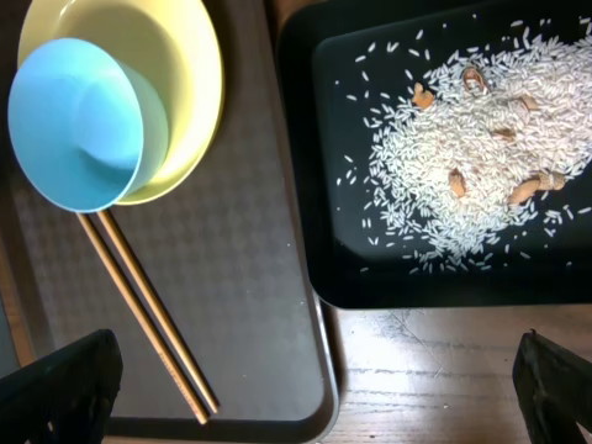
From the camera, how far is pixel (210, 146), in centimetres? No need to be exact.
31 centimetres.
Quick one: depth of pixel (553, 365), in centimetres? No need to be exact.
8 centimetres.
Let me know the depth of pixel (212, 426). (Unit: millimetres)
360 millimetres.
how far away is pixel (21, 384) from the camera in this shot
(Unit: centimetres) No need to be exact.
7 centimetres.
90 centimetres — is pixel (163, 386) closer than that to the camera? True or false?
True.
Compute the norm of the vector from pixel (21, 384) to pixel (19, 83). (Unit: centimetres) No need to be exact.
30 centimetres.
